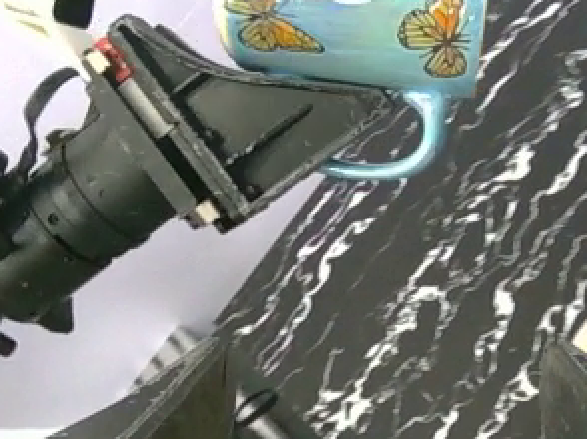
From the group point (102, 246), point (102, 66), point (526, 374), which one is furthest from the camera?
point (526, 374)

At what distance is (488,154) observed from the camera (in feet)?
2.329

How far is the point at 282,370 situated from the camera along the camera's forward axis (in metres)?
0.739

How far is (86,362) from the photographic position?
866 mm

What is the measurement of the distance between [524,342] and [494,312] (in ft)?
0.140

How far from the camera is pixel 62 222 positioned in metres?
0.361

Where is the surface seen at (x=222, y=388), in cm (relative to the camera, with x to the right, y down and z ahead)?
(-1.2, 3.0, 13.8)

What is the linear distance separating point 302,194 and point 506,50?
0.881 ft

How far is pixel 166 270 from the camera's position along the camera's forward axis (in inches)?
34.17

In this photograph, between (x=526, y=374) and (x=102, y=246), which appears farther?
(x=526, y=374)

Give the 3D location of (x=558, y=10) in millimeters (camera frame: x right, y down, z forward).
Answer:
(262, -207, 758)

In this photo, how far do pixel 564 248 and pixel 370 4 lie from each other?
34.1cm

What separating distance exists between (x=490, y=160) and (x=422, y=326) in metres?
0.170

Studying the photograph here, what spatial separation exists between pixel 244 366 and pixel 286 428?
105mm

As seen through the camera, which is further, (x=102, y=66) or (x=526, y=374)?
(x=526, y=374)

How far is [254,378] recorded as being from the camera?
2.452 ft

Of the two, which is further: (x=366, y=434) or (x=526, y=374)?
(x=366, y=434)

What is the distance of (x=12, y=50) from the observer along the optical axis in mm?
735

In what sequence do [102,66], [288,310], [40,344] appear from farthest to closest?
[40,344], [288,310], [102,66]

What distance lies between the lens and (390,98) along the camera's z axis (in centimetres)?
35.2

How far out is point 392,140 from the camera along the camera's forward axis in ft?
2.699

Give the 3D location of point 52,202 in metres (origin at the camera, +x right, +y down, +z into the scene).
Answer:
(-0.104, -0.007, 0.360)

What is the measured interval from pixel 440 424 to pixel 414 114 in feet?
1.183
